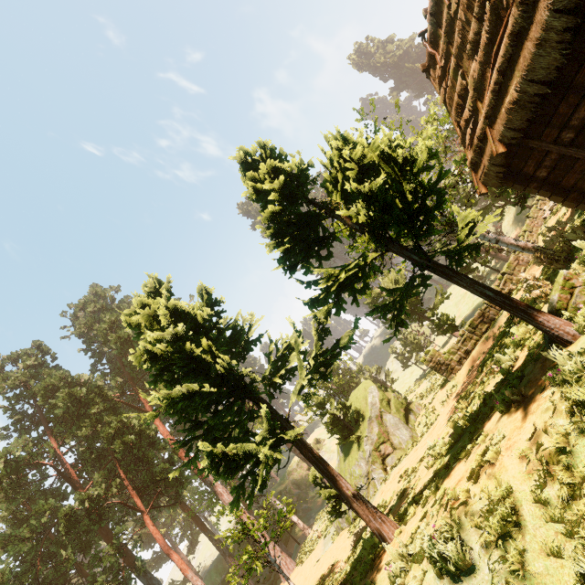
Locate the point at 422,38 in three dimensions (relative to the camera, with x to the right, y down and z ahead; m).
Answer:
(5.08, -9.88, 11.40)

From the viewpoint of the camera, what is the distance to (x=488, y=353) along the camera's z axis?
45.2ft

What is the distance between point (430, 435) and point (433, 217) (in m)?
13.5

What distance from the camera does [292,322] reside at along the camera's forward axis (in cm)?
818

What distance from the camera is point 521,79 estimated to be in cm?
678

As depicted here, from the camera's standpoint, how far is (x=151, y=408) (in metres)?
33.2

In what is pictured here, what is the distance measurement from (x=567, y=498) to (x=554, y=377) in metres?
1.65

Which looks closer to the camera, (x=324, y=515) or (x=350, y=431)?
(x=350, y=431)

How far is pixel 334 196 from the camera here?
800 cm

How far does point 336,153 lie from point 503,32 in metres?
4.97

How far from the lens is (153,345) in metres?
9.28

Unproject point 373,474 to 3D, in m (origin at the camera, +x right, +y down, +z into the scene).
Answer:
(5.02, 11.32, 18.16)

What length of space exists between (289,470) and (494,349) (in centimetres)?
4979

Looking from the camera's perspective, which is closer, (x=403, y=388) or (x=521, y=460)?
(x=521, y=460)

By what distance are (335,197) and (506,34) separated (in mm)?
5207

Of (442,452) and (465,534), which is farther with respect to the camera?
(442,452)

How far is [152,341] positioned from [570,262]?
44.6 ft

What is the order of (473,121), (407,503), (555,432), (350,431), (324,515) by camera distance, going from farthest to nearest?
(324,515)
(350,431)
(473,121)
(407,503)
(555,432)

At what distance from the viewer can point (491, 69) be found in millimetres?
7711

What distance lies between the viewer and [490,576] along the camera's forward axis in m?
3.56

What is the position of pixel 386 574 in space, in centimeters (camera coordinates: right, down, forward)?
(178, 535, 555)

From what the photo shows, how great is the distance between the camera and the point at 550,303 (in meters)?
5.49

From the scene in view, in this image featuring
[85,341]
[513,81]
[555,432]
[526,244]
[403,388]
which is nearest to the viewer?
[555,432]
